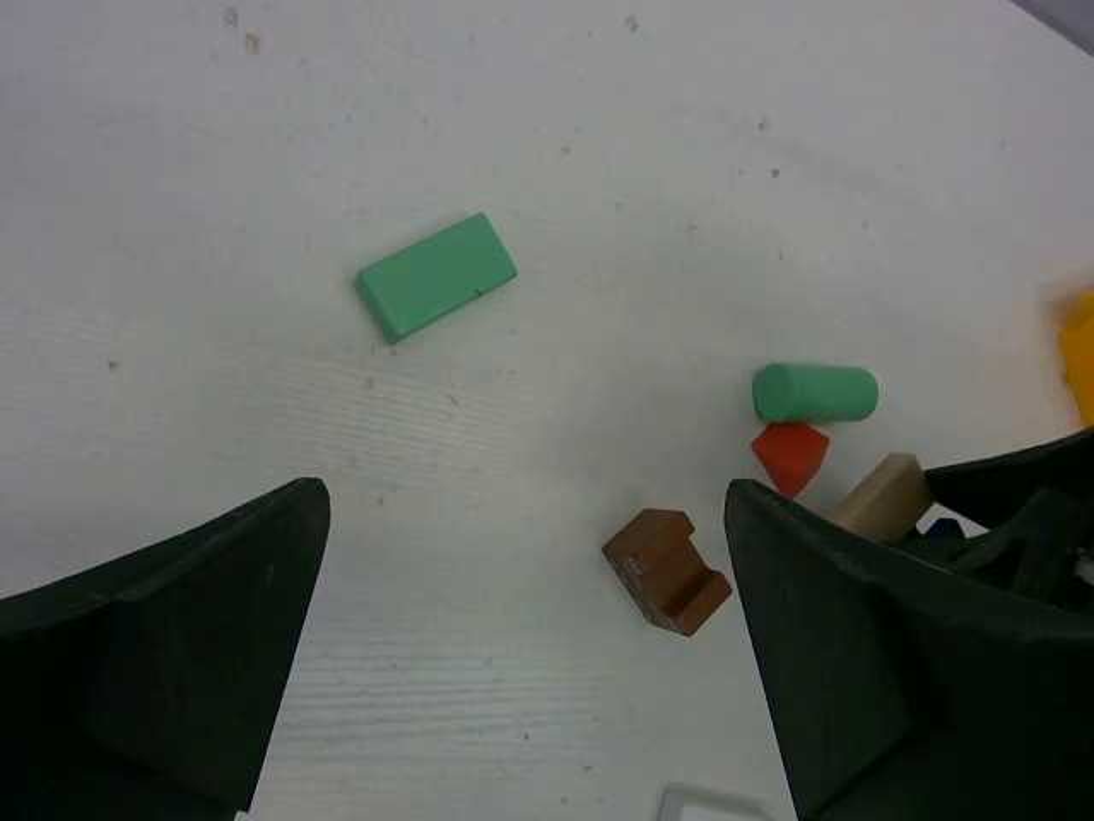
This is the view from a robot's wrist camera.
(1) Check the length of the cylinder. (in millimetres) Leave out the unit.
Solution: 66
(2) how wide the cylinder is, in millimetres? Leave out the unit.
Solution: 28
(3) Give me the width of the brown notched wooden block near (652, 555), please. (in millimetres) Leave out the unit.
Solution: 34
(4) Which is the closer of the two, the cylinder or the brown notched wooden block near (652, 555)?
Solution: brown notched wooden block
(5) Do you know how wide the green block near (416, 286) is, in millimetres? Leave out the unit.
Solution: 29
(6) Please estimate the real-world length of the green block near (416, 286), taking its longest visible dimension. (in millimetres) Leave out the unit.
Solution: 60
